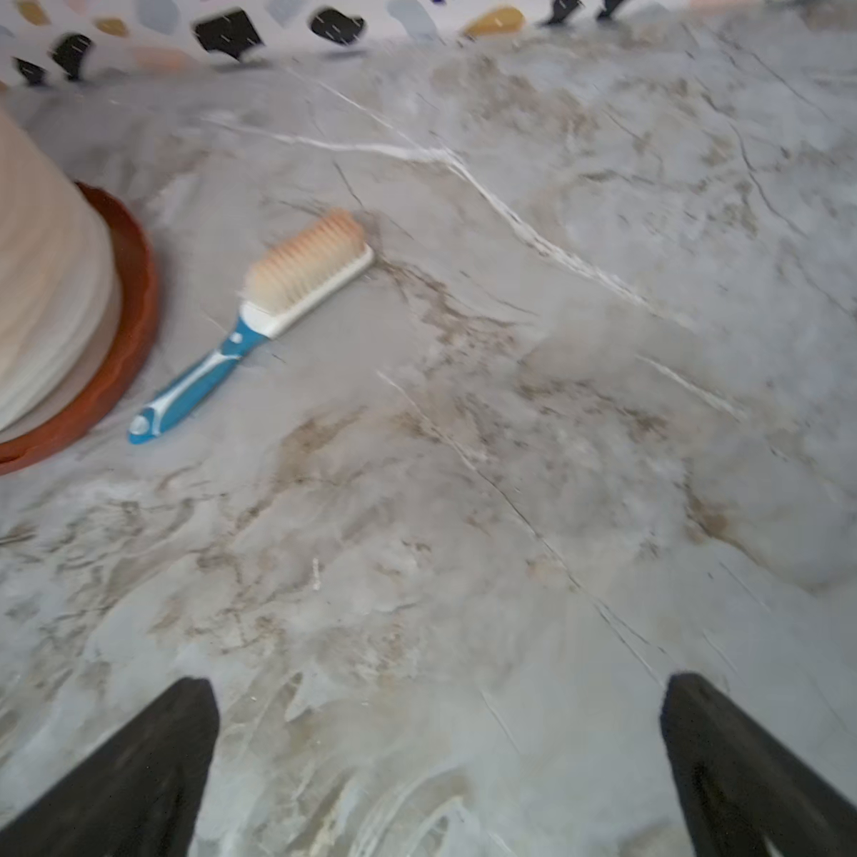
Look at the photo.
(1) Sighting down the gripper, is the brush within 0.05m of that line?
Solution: no
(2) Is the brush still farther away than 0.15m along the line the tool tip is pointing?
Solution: yes
